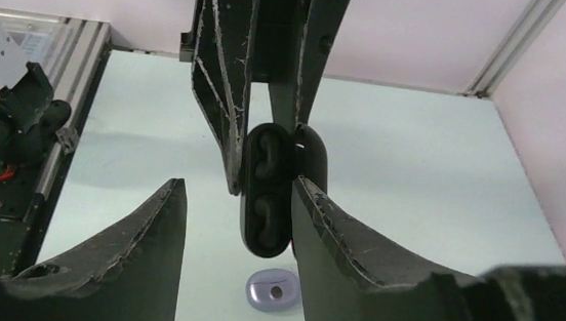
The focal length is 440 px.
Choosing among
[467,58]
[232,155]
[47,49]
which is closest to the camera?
[232,155]

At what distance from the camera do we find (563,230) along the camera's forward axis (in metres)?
0.69

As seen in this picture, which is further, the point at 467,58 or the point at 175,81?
the point at 467,58

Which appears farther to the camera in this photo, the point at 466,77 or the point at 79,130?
the point at 466,77

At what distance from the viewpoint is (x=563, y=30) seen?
723mm

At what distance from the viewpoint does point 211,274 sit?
1.756ft

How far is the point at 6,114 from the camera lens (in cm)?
45.9

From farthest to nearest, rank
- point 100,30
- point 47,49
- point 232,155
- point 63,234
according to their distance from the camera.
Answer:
1. point 100,30
2. point 47,49
3. point 63,234
4. point 232,155

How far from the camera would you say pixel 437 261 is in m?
0.62

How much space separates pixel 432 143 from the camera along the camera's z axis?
75.7 centimetres

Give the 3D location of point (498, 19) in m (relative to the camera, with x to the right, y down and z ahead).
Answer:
(0.373, -0.246, 0.790)

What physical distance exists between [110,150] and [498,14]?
68.4 centimetres

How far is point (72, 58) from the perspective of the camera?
69.8 centimetres

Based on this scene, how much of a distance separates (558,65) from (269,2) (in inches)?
26.30

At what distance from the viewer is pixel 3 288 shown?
0.04 meters

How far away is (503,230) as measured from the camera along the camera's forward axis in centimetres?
67.7

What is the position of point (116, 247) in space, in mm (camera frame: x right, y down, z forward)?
(-33, 17, 85)

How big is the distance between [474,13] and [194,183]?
561mm

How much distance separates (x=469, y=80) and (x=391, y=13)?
23.8 centimetres

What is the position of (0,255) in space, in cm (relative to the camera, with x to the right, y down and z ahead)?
(-32.8, 11.1, 48.6)

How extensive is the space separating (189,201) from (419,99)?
1.540 ft

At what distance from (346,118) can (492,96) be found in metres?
0.33

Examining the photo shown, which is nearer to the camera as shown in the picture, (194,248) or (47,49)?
(194,248)
